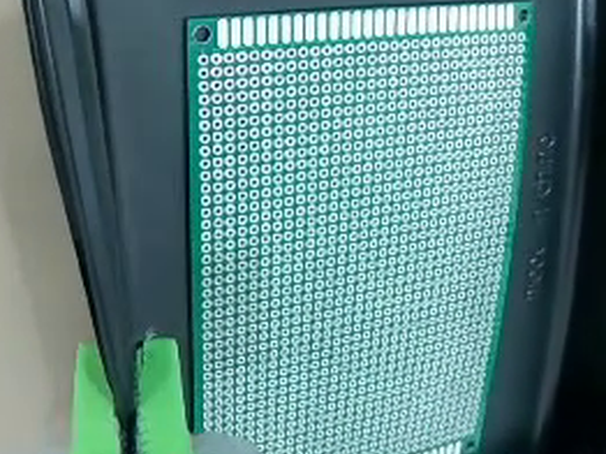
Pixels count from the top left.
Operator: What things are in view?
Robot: A green perforated circuit board, a black tray, bright green gripper fingers and part of a rounded grey object at the bottom edge.
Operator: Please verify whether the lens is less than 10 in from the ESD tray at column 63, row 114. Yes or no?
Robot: Yes
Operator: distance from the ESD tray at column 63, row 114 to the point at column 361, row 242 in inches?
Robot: Approx. 2.7 in
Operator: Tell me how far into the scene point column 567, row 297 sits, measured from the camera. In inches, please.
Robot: Approx. 7.5 in
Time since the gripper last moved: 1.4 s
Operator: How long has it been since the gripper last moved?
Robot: 1.4 s
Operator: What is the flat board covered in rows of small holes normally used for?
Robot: Building prototype electronic circuits
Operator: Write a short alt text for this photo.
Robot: A green perforated circuit board lies in a black tray, with bright green gripper fingers at the lower left.
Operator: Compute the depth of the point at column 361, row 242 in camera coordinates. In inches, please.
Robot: Approx. 6.3 in
